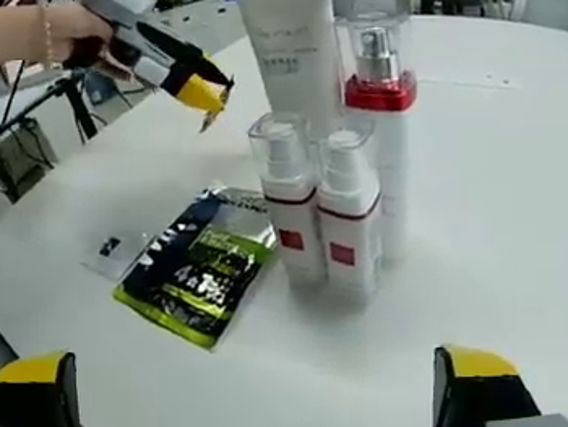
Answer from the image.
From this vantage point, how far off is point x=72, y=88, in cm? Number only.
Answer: 70.6
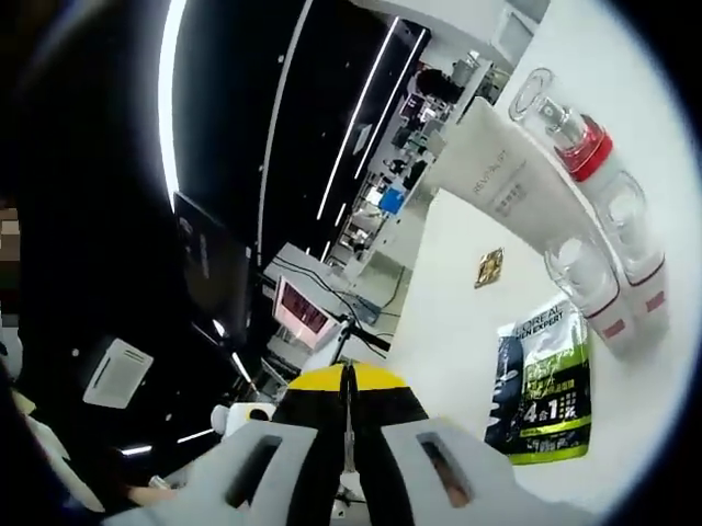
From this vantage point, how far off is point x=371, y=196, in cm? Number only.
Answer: 560.1
